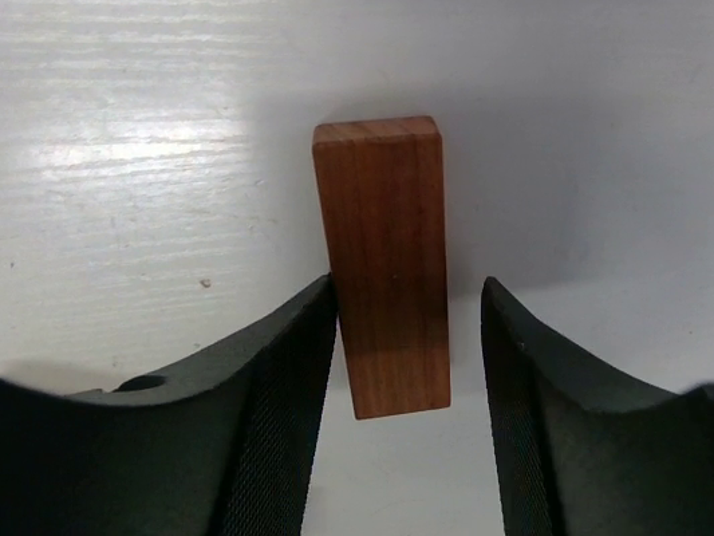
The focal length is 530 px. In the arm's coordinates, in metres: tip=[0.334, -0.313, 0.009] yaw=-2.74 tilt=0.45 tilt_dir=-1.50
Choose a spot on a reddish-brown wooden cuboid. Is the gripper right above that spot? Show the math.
Reddish-brown wooden cuboid: pixel (386, 257)
Where the gripper would land: (405, 282)
Gap right in the image: about -0.006 m
Gap up in the image: about 0.016 m
Image right, in the arm's axes = (cos(yaw), sin(yaw)) = (cos(-2.74), sin(-2.74)) = (-0.920, -0.391)
Image up, in the arm's axes = (-sin(yaw), cos(yaw)) = (0.391, -0.920)
Move = gap right * image right + gap up * image up = -0.006 * (-0.920, -0.391) + 0.016 * (0.391, -0.920) = (0.012, -0.012) m
New position = tip + move = (0.334, -0.313) + (0.012, -0.012) = (0.346, -0.325) m
Length of the move = sqrt(0.012^2 + (-0.012)^2) = 0.017 m
Lined up (within 0.02 m)? 0.017 < 0.02, so yes
